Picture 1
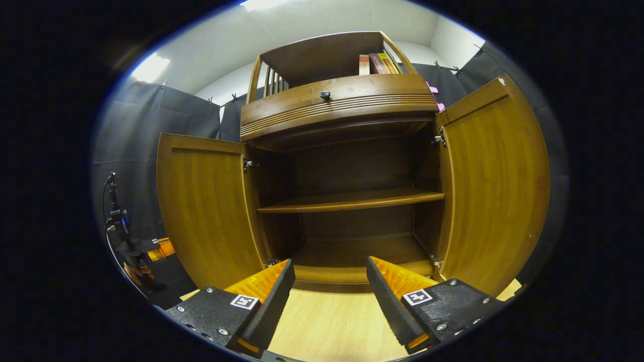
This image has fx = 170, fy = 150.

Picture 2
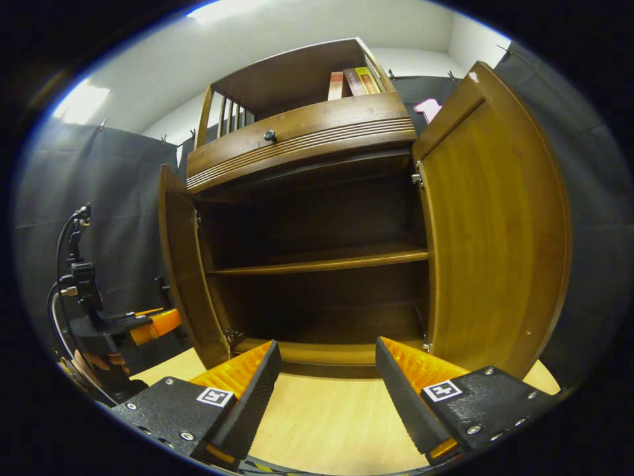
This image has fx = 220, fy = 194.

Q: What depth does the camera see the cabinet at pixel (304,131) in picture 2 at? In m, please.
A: The depth is 0.409 m.
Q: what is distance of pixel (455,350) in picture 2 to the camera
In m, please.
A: I'd estimate 0.234 m.
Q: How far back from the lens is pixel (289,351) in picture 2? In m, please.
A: Estimated at 0.557 m.
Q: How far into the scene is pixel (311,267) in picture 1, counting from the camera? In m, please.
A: Depth: 0.585 m.
